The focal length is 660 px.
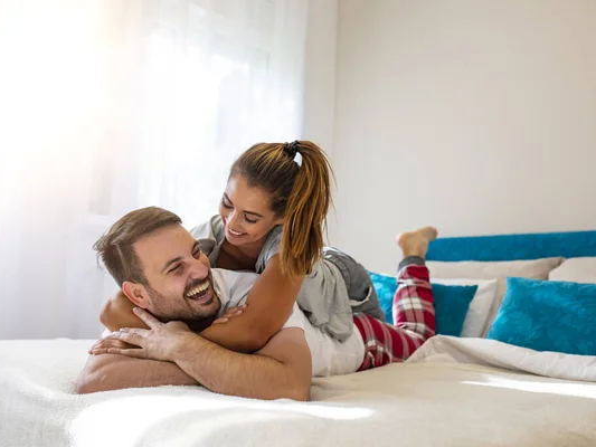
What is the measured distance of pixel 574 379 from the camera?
1919mm

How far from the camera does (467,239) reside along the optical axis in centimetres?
339

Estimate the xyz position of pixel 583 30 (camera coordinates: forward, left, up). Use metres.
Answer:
(3.23, -1.39, 0.94)

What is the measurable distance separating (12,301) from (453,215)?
2.23 m

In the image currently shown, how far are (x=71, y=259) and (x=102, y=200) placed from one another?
12.4 inches

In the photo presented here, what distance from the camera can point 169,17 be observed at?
3.31m

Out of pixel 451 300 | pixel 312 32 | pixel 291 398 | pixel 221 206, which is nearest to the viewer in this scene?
pixel 291 398

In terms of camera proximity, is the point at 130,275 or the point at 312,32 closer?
the point at 130,275

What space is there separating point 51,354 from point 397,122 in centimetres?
263

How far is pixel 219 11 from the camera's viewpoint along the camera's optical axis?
3.58 m

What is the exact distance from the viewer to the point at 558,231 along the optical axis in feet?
10.5

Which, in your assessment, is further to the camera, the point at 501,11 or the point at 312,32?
the point at 312,32

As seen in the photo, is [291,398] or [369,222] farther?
[369,222]

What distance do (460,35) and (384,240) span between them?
123 cm

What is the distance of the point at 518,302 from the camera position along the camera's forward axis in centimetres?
247

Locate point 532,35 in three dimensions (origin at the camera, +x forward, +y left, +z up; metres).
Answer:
(3.40, -1.20, 0.97)

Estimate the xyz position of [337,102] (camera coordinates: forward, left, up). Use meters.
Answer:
(4.22, -0.25, 0.78)

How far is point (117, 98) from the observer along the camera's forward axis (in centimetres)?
306

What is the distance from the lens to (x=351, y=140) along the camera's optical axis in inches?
162

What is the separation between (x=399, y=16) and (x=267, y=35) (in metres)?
0.80

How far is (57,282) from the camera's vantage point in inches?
111

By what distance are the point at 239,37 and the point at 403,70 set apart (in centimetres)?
98

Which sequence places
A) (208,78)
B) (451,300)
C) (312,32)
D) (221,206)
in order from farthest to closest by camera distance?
1. (312,32)
2. (208,78)
3. (451,300)
4. (221,206)
